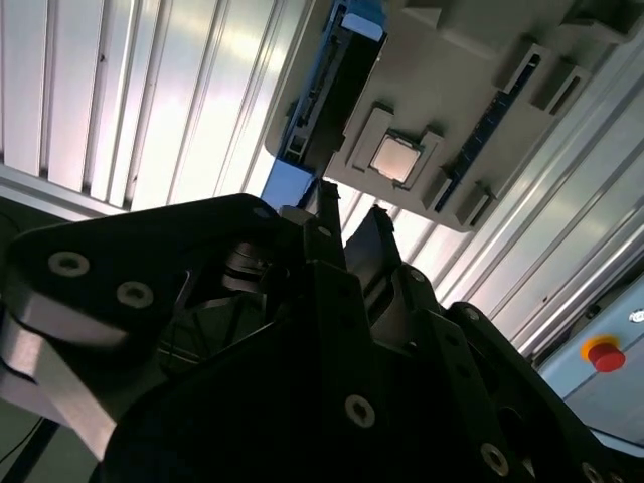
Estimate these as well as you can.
Please compare pixel 27,344 and pixel 486,226 and say which is nearer to the camera.
Pixel 27,344
What distance is pixel 406,66 from the camera at?
30.5 centimeters
Estimate depth: pixel 466,182.
35.1 centimeters
which one closer to camera, pixel 600,226 or pixel 40,435?
Pixel 600,226
